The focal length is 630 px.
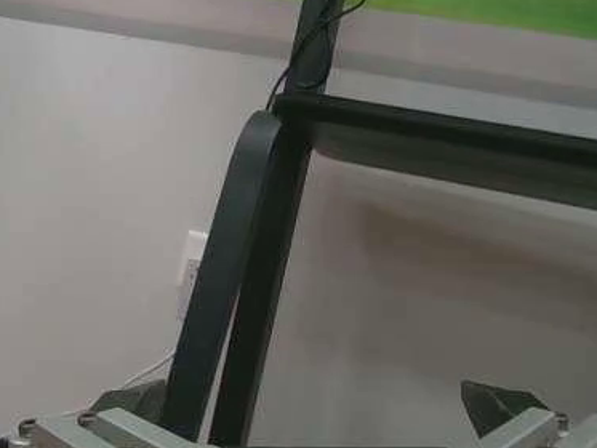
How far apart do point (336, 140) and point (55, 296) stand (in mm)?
523

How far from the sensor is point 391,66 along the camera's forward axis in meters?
0.84

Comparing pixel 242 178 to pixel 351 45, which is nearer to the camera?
pixel 242 178

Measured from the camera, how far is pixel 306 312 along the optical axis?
84.6 centimetres

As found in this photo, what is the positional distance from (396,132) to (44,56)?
2.055ft

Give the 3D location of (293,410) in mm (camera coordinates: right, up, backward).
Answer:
(-7, -254, -843)

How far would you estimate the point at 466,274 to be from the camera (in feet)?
2.65

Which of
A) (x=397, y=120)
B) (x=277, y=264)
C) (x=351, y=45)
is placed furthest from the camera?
(x=351, y=45)

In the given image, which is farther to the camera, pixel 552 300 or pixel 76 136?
pixel 76 136

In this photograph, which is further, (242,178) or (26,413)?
(26,413)

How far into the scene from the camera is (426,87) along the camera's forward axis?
0.83 m

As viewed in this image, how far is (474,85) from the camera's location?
2.673 ft

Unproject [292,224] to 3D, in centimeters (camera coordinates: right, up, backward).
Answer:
(-0.8, -0.2, -73.3)

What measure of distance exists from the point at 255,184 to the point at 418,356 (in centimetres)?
35.8

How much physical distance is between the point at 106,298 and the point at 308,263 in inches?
11.87

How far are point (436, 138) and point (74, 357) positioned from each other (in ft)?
2.09

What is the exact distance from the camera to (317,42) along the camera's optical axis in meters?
0.73

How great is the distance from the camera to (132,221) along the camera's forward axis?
2.942 feet

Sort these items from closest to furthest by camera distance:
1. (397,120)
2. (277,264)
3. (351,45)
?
(397,120), (277,264), (351,45)

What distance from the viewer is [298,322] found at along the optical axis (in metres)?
0.85

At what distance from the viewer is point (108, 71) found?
91.3 cm

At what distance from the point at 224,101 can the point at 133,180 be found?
6.82 inches

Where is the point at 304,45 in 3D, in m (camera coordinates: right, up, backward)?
(0.007, 0.204, -0.727)
